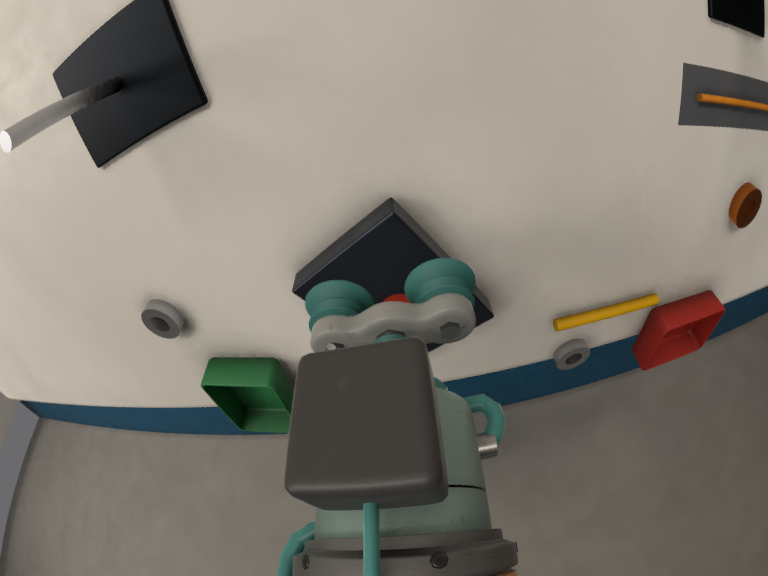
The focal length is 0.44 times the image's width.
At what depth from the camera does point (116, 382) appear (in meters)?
0.35

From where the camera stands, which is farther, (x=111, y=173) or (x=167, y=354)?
(x=167, y=354)

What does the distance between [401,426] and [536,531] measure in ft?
6.76

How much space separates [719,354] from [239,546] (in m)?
3.78

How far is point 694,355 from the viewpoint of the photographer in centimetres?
174.9

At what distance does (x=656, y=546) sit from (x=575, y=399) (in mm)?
1155

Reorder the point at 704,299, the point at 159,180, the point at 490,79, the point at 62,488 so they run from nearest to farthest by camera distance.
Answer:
the point at 490,79
the point at 159,180
the point at 704,299
the point at 62,488

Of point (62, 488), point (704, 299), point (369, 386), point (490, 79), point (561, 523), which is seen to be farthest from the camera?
point (62, 488)

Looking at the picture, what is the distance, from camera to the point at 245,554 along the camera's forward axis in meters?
1.59

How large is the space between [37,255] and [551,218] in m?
0.45

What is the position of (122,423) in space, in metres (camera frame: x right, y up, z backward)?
(-2.543, -1.318, -2.389)

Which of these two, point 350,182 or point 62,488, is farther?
point 62,488

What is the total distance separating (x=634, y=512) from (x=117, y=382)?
233.7 cm

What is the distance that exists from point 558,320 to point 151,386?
0.48 metres

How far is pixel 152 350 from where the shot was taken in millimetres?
299

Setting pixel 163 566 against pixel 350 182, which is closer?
pixel 350 182

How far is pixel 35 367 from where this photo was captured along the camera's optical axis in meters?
0.35

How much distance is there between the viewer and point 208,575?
146.9 cm

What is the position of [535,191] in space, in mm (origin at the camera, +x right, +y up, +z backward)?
(96, 61, -193)

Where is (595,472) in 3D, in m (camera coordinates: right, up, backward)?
(1.261, -1.100, -1.517)

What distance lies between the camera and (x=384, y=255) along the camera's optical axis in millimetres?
200

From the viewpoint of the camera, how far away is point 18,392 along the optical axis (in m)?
0.46

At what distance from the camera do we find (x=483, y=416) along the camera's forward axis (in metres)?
2.01
